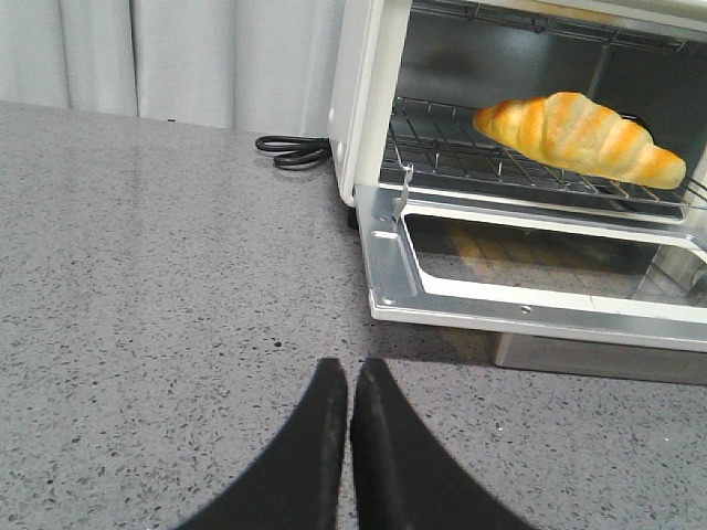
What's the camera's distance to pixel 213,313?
About 0.305 m
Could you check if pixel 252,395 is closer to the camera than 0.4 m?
Yes
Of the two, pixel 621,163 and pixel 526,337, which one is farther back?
Pixel 621,163
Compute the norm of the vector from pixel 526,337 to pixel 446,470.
About 0.233 m
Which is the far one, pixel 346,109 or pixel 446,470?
Pixel 346,109
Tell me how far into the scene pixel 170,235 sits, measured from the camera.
About 0.380 m
